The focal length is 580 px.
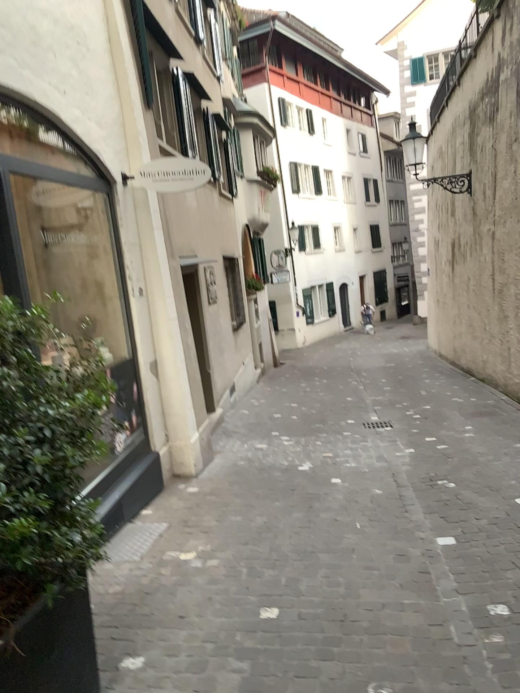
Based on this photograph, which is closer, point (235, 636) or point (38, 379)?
point (38, 379)

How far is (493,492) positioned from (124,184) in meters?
3.80

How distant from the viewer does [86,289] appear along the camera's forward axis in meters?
4.92

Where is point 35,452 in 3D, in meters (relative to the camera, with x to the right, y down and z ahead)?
(-0.67, 0.32, 1.72)

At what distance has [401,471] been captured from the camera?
196 inches

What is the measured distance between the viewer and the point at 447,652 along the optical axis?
2.44m

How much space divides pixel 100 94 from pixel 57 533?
3.76 meters

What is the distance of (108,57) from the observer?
473cm

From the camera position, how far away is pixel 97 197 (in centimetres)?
466

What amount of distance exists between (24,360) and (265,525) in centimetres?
251

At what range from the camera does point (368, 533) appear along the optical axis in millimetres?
3736

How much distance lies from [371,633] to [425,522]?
1.38 meters

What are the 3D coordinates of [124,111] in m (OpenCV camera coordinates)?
(-1.17, -2.00, 4.95)

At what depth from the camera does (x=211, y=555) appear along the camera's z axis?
11.6 feet

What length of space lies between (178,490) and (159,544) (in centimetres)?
121

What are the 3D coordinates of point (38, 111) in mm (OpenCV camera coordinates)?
(-1383, -1448, 3582)

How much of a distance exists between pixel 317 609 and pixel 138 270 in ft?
10.4

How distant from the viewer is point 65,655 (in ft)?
6.51

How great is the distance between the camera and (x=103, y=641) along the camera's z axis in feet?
8.73
